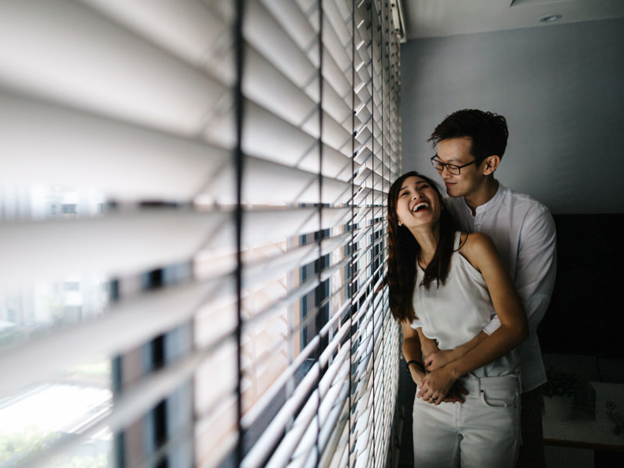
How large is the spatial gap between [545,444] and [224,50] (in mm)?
2585

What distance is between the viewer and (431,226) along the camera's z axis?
59.4 inches

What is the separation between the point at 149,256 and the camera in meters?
0.27

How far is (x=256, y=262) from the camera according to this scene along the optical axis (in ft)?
1.43

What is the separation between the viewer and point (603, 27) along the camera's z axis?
9.24 ft

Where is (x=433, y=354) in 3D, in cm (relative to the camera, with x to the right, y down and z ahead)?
(45, 45, 151)

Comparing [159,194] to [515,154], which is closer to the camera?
[159,194]

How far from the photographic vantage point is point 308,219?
0.60 m

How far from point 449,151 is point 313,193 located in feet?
3.95

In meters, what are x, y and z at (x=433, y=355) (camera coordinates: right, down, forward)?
(0.45, 0.45, 1.50)

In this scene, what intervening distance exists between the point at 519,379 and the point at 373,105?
3.72 feet

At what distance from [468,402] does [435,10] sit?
7.87 ft

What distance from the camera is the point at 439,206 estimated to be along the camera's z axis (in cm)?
149

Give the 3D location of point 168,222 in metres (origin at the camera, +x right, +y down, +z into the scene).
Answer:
(-0.11, -0.01, 0.29)

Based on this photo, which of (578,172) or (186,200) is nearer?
(186,200)

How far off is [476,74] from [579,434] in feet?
7.90

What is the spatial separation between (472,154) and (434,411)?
1.03 m

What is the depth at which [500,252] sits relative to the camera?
172 cm

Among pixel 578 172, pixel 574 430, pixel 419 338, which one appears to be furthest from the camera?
pixel 578 172

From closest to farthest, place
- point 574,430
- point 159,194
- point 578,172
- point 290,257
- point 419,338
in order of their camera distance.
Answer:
point 159,194 < point 290,257 < point 419,338 < point 574,430 < point 578,172

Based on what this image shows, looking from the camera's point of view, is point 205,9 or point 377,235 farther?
point 377,235

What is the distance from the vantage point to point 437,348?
5.12 feet

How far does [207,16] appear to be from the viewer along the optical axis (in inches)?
13.4
